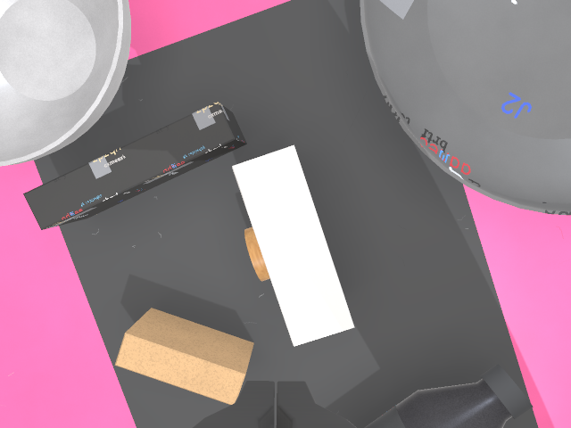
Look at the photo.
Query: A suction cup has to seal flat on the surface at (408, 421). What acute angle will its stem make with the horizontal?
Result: approx. 24°
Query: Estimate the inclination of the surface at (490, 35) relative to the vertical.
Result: approx. 90°
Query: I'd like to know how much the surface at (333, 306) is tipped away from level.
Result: approx. 0°
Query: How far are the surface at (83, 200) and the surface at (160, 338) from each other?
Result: approx. 91 mm
